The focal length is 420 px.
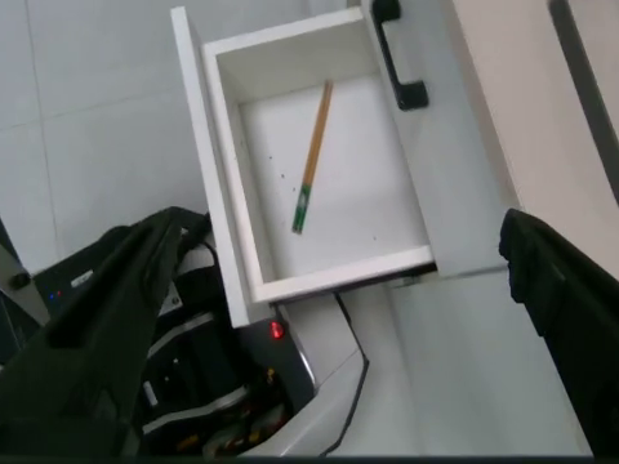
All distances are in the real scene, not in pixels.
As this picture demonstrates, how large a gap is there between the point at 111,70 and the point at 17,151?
314mm

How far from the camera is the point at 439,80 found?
0.288 meters

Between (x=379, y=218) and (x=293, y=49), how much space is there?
0.831ft

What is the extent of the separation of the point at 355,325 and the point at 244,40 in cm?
58.7

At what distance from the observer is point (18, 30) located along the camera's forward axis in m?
1.113

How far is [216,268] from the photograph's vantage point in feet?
2.579

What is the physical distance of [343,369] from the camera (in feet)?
2.307

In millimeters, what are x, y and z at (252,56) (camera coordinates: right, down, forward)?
(-74, -225, 538)

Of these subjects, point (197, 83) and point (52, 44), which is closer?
point (197, 83)

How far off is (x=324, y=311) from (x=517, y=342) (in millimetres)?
464

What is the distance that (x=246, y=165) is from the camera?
0.575 m

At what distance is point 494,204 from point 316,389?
0.548 metres

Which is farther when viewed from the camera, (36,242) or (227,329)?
(36,242)

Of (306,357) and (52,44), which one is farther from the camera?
(52,44)

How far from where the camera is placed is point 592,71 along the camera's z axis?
186 mm

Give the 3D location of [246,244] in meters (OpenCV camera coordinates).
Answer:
(-0.071, 0.014, 0.477)

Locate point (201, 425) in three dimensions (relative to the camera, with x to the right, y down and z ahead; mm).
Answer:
(-192, 345, 747)

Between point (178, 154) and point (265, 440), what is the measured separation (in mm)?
645

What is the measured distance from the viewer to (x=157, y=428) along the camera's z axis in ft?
2.293

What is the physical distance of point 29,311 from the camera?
11.47 inches

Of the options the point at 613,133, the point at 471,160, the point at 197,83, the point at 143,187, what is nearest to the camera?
the point at 613,133

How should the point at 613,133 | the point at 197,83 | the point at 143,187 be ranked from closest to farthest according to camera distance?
the point at 613,133 < the point at 197,83 < the point at 143,187

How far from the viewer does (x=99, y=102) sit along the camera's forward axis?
1.041m
